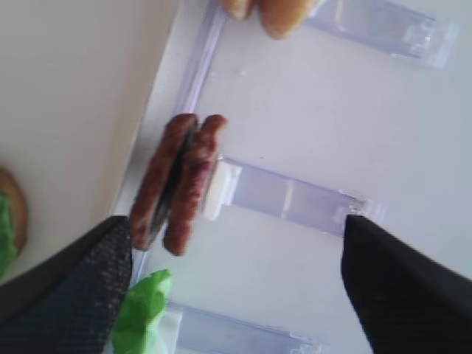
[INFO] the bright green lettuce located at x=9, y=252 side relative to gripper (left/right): left
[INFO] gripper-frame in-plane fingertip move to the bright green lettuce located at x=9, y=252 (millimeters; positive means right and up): (-166, -89)
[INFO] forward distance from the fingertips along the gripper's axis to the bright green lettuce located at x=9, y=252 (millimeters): 120
